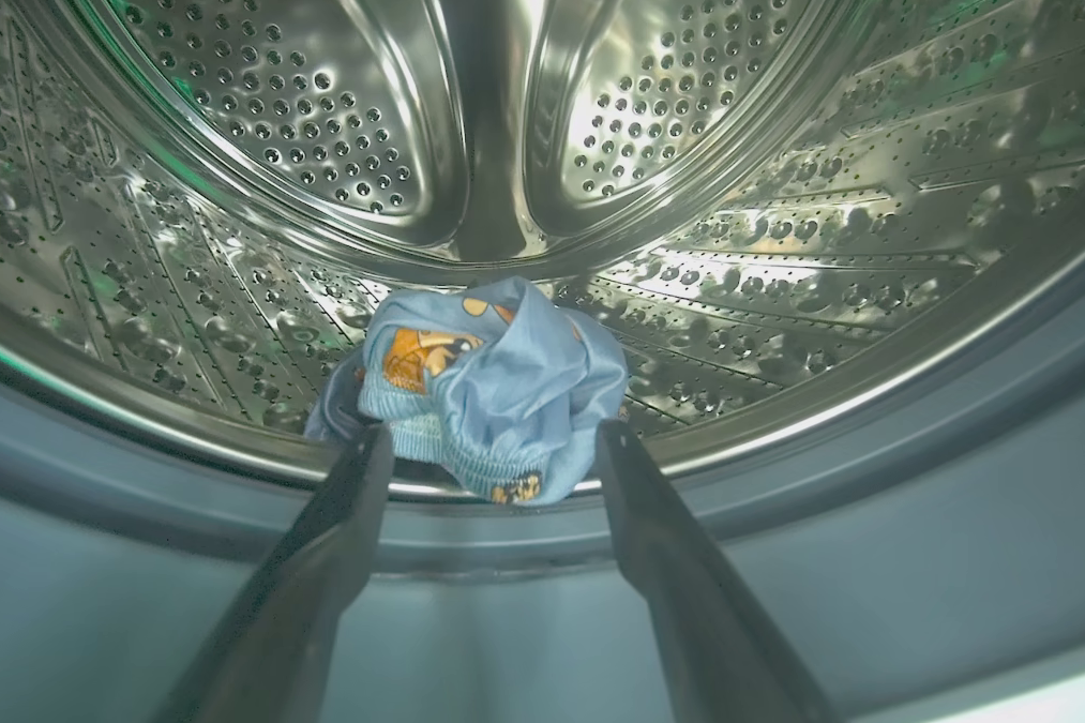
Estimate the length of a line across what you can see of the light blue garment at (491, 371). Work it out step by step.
True size ~ 5.8 cm
Edges: (444, 467), (534, 287)
Apparent size = sqrt((534 - 444)**2 + (467 - 287)**2) = 201 px
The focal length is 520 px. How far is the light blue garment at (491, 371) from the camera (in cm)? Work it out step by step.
Depth = focal length * true size / apparent size = 520 * 5.8 / 201 = 15.0 cm
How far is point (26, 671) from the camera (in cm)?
8.9
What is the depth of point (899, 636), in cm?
12.4
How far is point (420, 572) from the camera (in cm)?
14.9
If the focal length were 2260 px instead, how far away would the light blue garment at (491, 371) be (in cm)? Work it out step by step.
Depth = focal length * true size / apparent size = 2260 * 5.8 / 201 = 65.2 cm
